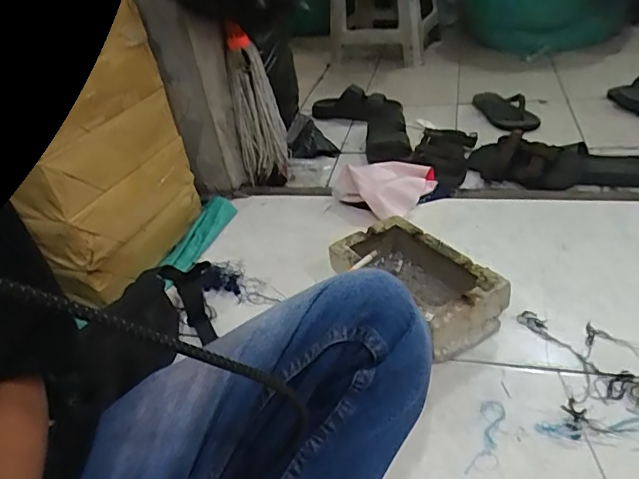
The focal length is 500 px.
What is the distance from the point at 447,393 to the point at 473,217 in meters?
0.38

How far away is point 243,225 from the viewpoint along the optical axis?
3.024ft

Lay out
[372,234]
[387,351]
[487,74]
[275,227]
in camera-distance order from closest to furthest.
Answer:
1. [387,351]
2. [372,234]
3. [275,227]
4. [487,74]

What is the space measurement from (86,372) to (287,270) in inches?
12.98

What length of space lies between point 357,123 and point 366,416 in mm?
1089

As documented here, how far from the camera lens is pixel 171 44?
87.3cm

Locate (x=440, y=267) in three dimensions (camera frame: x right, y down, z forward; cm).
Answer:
(16.5, 3.8, 68.6)

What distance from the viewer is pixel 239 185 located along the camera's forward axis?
103.0cm

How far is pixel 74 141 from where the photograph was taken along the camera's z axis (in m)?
0.67

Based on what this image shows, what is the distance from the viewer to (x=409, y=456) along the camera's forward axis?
530mm

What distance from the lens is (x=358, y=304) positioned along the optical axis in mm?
370

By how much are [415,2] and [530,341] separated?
52.71 inches

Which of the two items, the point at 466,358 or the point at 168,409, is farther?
the point at 466,358

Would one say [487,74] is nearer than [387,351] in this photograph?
No

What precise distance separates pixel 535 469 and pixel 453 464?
8.0 cm

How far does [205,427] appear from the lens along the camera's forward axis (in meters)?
0.35

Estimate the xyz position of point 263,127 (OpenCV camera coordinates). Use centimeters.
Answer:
(-11.4, -22.8, 101.8)

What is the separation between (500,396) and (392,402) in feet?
0.87

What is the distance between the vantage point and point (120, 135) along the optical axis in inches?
29.12

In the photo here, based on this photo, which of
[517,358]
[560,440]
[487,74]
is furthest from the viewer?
[487,74]

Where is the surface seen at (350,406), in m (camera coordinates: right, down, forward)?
(0.022, 0.118, 0.354)

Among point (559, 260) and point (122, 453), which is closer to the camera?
point (122, 453)

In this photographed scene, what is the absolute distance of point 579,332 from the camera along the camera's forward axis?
62.4 centimetres
